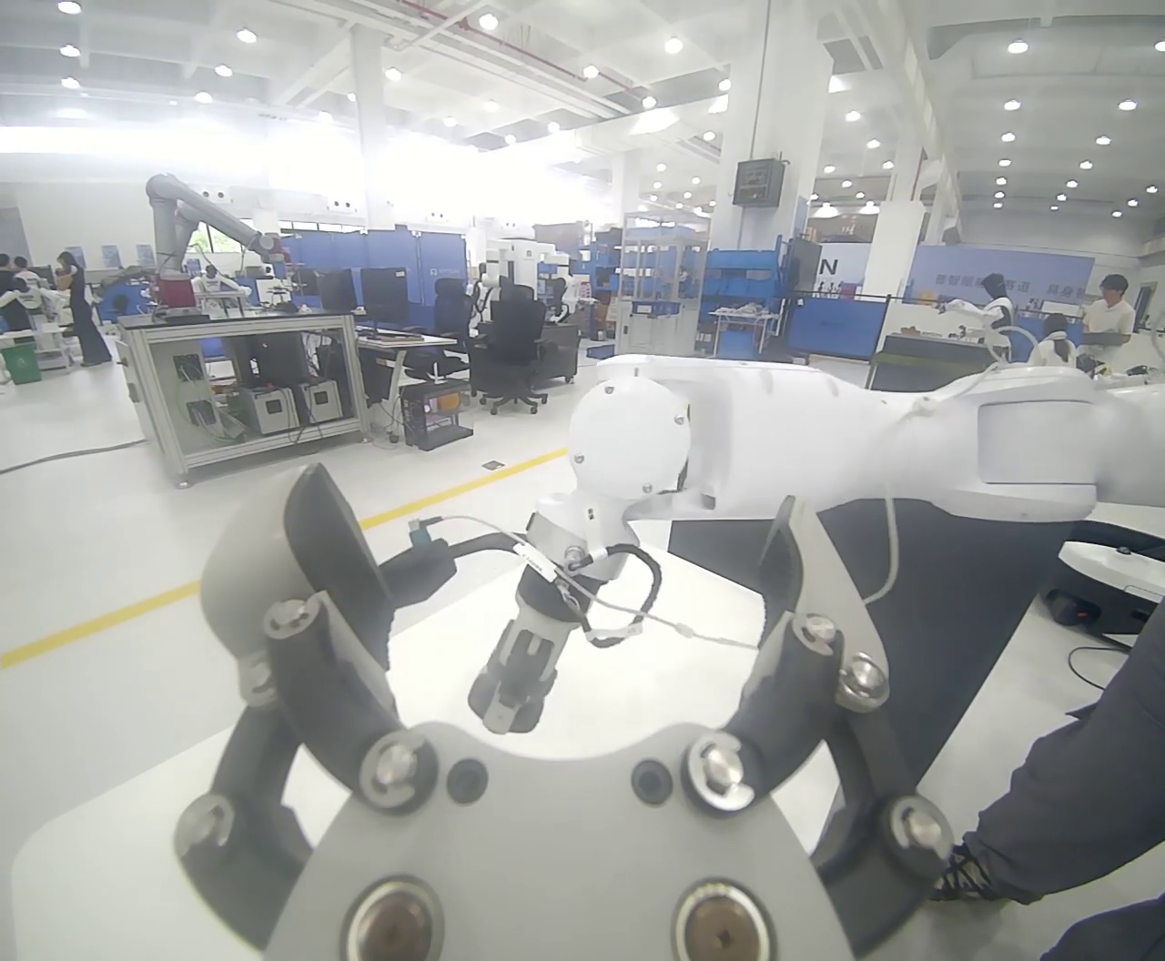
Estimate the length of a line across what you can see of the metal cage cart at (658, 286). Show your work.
True size ≈ 112.3 cm
Edge pixels: (619, 282), (700, 291)
Size in pixels = √((700 − 619)² + (291 − 282)²) = 81 px
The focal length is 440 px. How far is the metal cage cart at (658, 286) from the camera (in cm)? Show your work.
Distance from the camera = focal length × true size ÷ size in pixels = 440 × 112.3 ÷ 81 = 610.0 cm
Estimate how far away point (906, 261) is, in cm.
576.3
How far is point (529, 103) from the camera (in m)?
6.22
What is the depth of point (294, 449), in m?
3.13
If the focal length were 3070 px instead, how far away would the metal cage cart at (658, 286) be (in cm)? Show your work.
Distance from the camera = focal length × true size ÷ size in pixels = 3070 × 112.3 ÷ 81 = 4256.3 cm
